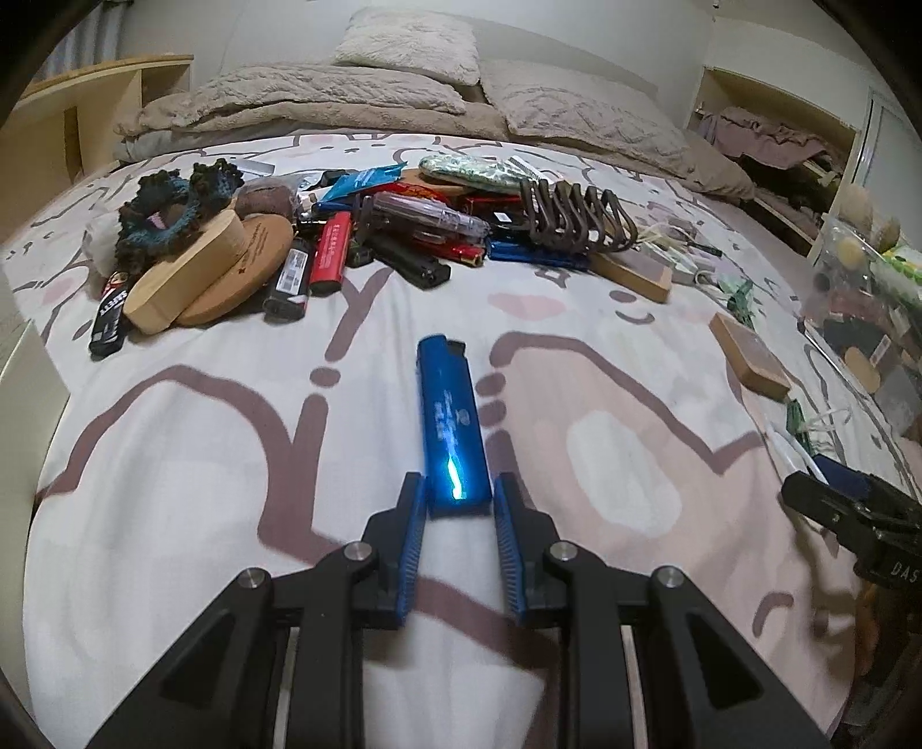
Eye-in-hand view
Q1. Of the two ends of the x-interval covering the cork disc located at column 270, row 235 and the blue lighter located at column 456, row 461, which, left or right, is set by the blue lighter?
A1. Right.

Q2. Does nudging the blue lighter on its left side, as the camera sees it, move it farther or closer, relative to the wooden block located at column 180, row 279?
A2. Farther.

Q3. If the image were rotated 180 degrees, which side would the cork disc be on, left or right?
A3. Right.

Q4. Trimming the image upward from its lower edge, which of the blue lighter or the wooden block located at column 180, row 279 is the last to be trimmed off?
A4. The wooden block.

